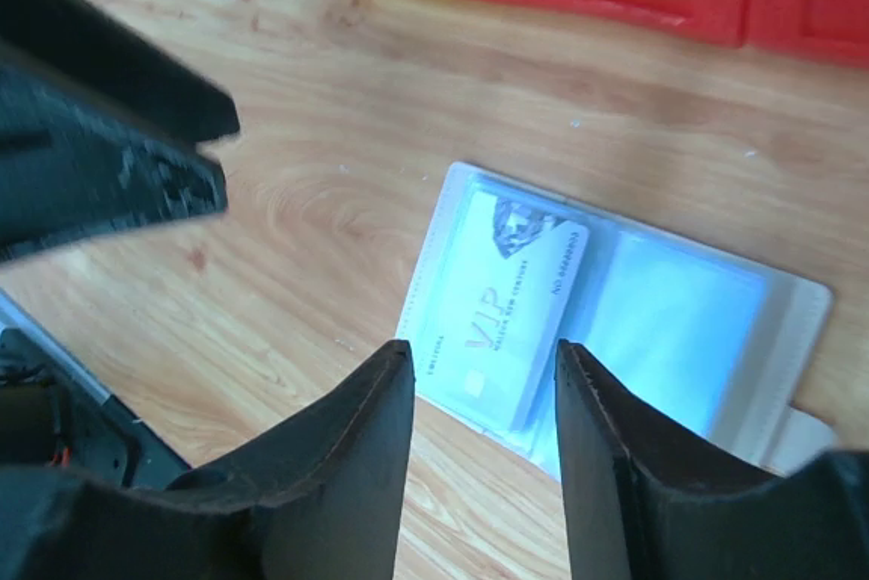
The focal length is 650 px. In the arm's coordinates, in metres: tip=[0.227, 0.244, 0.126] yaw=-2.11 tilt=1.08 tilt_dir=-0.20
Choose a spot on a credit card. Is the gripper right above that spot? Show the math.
Credit card: pixel (513, 256)
Going straight down, the gripper lands at: (627, 354)
Error right in the image ~ -0.041 m
Error up in the image ~ 0.039 m
Image right, in the arm's axes = (cos(yaw), sin(yaw)) = (cos(-2.11), sin(-2.11)) = (-0.513, -0.858)
Image up, in the arm's axes = (-sin(yaw), cos(yaw)) = (0.858, -0.513)
Move = error right * image right + error up * image up = -0.041 * (-0.513, -0.858) + 0.039 * (0.858, -0.513) = (0.054, 0.015) m
New position = tip + move = (0.227, 0.244) + (0.054, 0.015) = (0.281, 0.259) m
Length of the move = sqrt(0.054**2 + 0.015**2) = 0.056 m
Lined up (within 0.02 m)? 0.056 >= 0.02, so no
